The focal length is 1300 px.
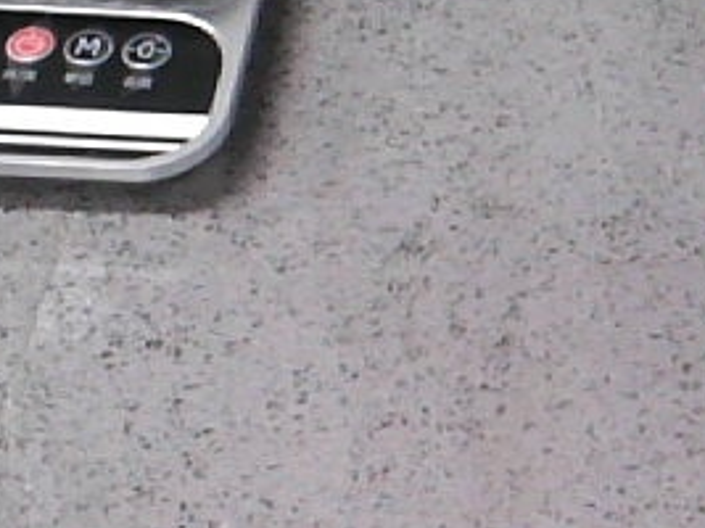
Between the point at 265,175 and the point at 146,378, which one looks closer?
the point at 146,378

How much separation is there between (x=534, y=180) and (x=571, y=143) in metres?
0.016

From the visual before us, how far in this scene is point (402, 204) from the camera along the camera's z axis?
1.059ft

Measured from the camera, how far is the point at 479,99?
1.124 feet

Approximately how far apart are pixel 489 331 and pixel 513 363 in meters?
0.010

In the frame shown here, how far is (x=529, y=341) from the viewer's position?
295 millimetres

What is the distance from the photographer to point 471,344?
0.971ft

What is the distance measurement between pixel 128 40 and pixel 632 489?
167 millimetres

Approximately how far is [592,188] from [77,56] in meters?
0.131

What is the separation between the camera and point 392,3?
368mm

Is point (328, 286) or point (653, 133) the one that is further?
point (653, 133)

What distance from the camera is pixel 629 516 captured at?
10.46 inches

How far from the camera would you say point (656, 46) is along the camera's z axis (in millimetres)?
350

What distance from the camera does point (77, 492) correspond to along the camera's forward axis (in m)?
0.282

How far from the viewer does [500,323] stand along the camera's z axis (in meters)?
0.299

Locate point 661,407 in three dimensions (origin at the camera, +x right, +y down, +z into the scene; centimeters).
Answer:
(6.8, 3.2, 28.1)

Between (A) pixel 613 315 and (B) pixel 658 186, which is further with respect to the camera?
(B) pixel 658 186

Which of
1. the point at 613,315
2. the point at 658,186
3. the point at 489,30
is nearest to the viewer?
the point at 613,315

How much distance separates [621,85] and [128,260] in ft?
0.443

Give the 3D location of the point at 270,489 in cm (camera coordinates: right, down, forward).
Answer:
(-1.7, 4.8, 27.8)

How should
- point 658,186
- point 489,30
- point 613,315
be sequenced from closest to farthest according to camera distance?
point 613,315
point 658,186
point 489,30

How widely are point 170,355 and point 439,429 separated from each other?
6.5 cm

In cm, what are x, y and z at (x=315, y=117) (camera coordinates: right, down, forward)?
(-0.9, -3.8, 34.3)
